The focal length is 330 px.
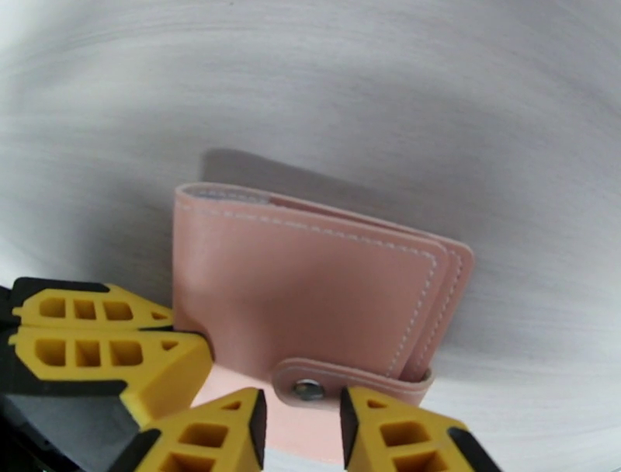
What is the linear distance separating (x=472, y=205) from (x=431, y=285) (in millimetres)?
24

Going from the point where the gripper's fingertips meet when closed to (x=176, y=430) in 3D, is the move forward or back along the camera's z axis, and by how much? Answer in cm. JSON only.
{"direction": "back", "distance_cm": 2.7}

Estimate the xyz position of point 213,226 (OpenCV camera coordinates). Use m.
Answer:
(-0.024, -0.004, 0.080)

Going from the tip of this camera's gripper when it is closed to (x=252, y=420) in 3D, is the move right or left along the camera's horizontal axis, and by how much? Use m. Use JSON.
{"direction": "left", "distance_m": 0.017}

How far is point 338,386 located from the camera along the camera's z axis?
89 millimetres

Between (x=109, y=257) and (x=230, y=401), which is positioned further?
(x=109, y=257)

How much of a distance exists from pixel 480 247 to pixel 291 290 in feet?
0.174

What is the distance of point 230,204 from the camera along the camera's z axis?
78 mm

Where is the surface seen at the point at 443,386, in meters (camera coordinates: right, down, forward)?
(0.048, 0.052, 0.101)

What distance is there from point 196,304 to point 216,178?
37mm

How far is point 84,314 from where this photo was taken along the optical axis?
0.088 meters

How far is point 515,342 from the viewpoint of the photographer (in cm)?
8.9

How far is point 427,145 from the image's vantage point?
7.5 centimetres

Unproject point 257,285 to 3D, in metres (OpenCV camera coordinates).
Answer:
(-0.014, 0.012, 0.084)

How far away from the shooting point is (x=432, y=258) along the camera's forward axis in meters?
0.077

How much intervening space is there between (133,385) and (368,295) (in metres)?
0.065

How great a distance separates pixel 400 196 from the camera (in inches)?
3.19

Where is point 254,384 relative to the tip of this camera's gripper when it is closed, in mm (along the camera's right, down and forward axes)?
(-20, -3, 7)

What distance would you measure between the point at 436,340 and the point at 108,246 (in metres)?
0.118

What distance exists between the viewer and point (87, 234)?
10.8 cm

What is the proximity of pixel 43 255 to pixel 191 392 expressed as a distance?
0.368 feet

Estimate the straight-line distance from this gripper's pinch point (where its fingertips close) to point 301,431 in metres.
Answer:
0.025

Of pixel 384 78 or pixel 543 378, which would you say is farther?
pixel 543 378

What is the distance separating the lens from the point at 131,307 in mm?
96

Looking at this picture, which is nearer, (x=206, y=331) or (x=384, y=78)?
(x=384, y=78)
